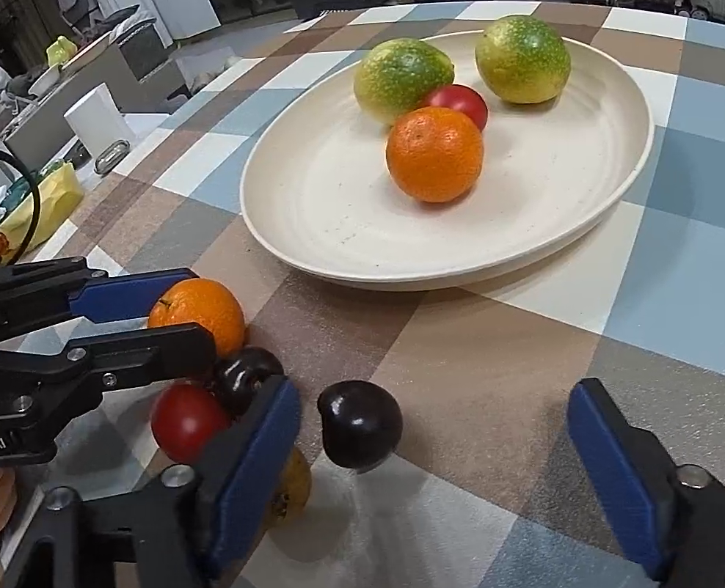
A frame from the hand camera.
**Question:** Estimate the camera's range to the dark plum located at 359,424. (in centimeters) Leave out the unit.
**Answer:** 13.3

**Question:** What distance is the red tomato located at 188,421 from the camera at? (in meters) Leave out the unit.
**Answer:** 0.136

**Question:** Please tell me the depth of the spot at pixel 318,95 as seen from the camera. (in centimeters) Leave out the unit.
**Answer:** 27.4

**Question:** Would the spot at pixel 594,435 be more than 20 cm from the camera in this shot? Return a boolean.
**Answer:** false

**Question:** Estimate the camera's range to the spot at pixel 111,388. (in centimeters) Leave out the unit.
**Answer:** 12.5

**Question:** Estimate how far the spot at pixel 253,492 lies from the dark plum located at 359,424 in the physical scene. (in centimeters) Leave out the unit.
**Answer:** 5.3

